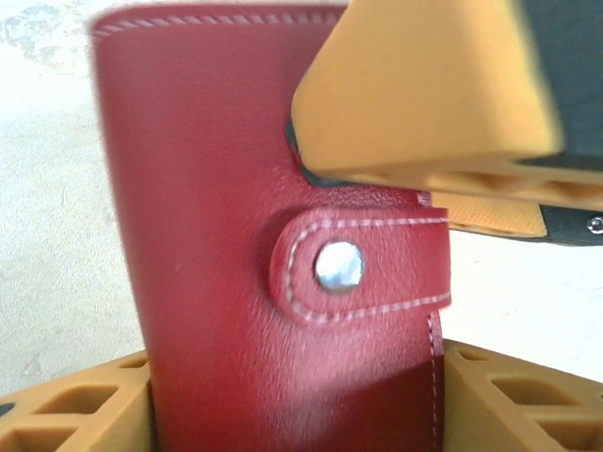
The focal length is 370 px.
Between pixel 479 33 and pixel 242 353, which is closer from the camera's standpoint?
pixel 479 33

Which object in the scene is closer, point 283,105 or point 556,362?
point 283,105

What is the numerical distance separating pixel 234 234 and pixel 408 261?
0.03m

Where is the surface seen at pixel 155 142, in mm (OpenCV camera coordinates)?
(-26, -15, 67)

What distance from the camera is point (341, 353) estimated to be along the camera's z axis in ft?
0.23

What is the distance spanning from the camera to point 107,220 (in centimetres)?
23.3

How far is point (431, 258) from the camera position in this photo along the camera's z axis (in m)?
0.07

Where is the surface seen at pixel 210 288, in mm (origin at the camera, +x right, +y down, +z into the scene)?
(-16, 12, 67)

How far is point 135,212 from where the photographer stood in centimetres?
6.9

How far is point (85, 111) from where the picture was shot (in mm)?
265

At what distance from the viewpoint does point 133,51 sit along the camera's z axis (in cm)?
6.7

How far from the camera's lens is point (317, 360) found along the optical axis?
0.07 meters

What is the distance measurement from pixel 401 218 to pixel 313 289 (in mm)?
22

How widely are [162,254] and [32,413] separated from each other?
0.03 m

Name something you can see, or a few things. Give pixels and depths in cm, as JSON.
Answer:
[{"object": "card holder", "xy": [217, 188], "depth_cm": 6.7}]

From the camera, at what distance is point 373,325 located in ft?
0.23

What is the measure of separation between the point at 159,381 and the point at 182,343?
0.41 inches

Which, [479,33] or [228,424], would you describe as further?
[228,424]
